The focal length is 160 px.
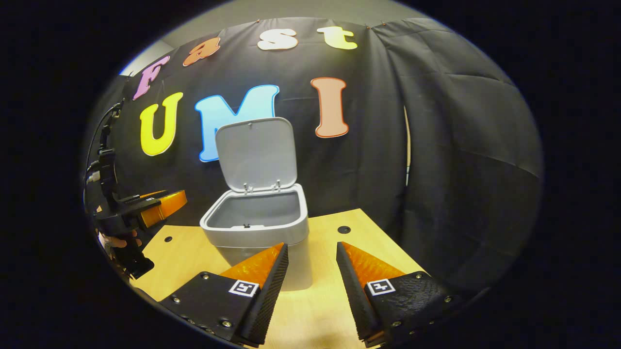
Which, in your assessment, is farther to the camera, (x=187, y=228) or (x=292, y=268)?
(x=187, y=228)

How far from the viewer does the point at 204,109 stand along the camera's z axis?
43.3 cm

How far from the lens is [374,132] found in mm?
621

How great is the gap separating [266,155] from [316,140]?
0.305m

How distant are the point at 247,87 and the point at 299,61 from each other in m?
0.248

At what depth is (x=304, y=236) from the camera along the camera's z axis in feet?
0.769

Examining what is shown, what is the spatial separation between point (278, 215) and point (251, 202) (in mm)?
89

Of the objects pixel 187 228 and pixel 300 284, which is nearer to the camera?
pixel 300 284

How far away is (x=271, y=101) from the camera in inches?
19.21

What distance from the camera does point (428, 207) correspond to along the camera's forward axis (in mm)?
506

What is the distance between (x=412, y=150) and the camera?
54.6cm

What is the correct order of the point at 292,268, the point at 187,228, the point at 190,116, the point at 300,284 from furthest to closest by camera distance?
the point at 187,228
the point at 190,116
the point at 300,284
the point at 292,268

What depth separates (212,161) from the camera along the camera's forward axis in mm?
508

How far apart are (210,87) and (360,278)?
73.0 centimetres

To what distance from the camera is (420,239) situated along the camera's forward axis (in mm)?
542

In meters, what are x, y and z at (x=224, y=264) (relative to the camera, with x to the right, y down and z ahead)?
(-0.283, 0.312, 0.374)

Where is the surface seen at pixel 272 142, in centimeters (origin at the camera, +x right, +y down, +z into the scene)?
(-8.6, -9.3, 32.9)

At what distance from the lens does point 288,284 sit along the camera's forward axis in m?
0.284

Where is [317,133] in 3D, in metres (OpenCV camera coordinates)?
(0.022, -0.205, 0.585)

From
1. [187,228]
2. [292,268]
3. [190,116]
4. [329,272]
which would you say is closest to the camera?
[292,268]

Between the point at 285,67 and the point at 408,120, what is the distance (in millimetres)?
564

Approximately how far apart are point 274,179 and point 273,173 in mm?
19
